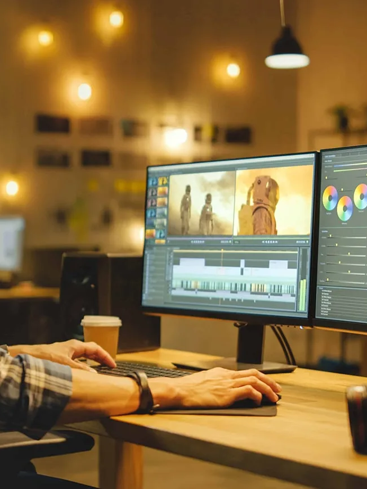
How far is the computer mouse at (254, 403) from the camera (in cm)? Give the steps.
Opposite edges: (232, 404), (280, 399)
Real size ≈ 8.6 cm
Size in the image = √((280 - 232)² + (404 - 399)²) = 48 px
Focal length ≈ 770 px
Depth = focal length · real size / size in the image = 770 · 8.6 / 48 = 138.0 cm
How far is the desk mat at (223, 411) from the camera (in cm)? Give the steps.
Opposite edges: (156, 410), (276, 410)
Real size ≈ 20.7 cm
Size in the image = 276 - 156 = 120 px
Depth = focal length · real size / size in the image = 770 · 20.7 / 120 = 132.8 cm
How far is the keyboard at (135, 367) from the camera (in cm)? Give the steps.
Opposite edges: (92, 367), (193, 371)
Real size ≈ 21.3 cm
Size in the image = √((193 - 92)² + (371 - 367)²) = 101 px
Depth = focal length · real size / size in the image = 770 · 21.3 / 101 = 162.4 cm
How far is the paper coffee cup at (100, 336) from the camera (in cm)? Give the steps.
Opposite edges: (113, 316), (113, 359)
Real size ≈ 10.4 cm
Size in the image = 359 - 316 = 43 px
Depth = focal length · real size / size in the image = 770 · 10.4 / 43 = 186.2 cm
